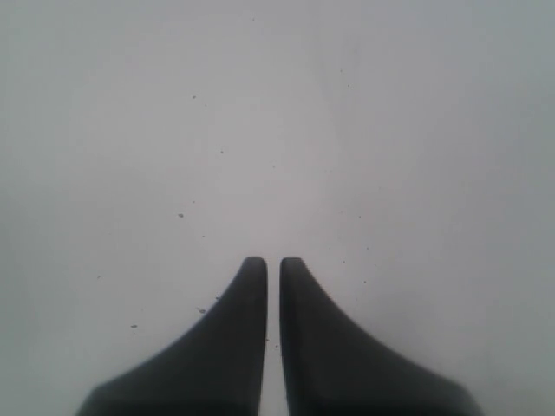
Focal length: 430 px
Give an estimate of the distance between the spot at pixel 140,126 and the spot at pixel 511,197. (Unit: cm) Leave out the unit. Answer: 50.1
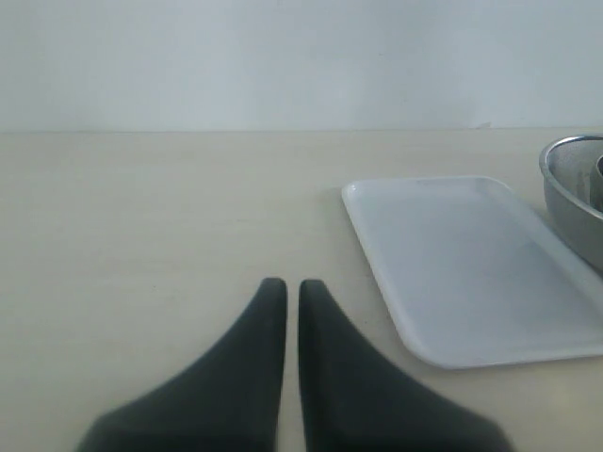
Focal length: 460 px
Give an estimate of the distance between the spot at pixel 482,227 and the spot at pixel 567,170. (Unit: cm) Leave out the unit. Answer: 10.3
